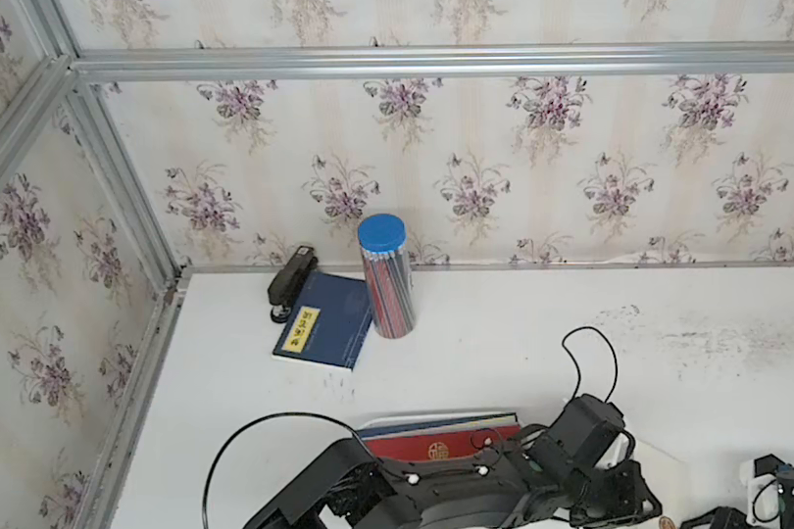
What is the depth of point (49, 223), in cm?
95.2
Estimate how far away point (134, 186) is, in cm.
111.1
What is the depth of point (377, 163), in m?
1.125
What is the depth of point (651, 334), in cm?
115.9
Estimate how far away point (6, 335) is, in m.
0.871
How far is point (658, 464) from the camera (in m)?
0.982
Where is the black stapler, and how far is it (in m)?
(286, 284), 1.146 m
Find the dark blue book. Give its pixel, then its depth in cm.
(331, 315), 115.4 cm
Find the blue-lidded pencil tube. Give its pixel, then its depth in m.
(383, 241), 0.997 m
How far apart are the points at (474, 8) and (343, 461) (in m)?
0.671
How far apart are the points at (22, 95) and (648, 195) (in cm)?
88.9
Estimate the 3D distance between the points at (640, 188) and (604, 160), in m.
0.087
